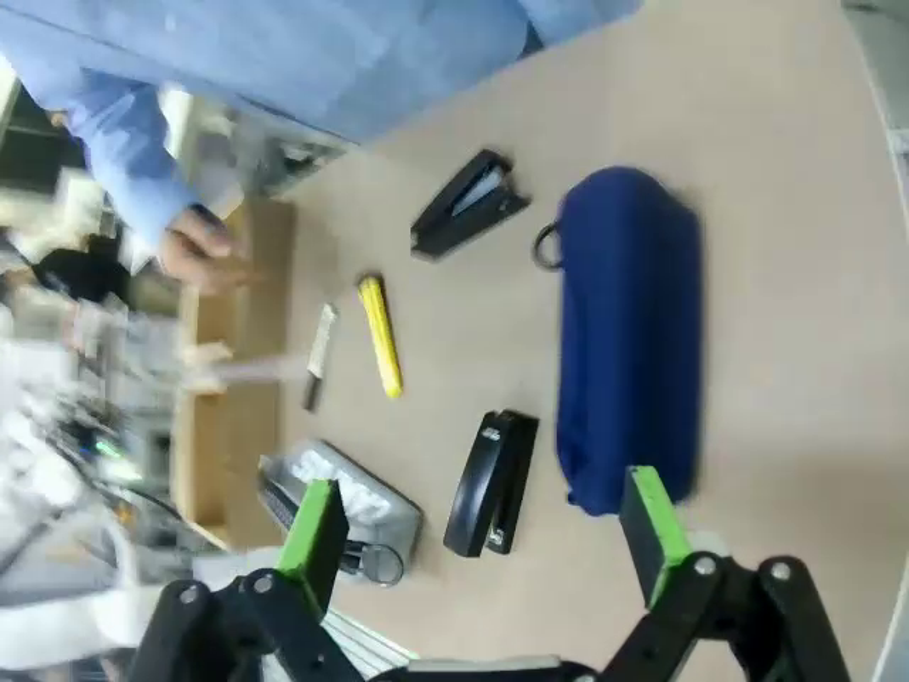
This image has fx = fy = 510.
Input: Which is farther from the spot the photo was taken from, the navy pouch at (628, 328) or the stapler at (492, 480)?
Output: The stapler
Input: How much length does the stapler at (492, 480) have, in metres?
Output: 0.118 metres
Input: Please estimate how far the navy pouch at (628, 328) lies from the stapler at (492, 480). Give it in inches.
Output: 6.6 inches
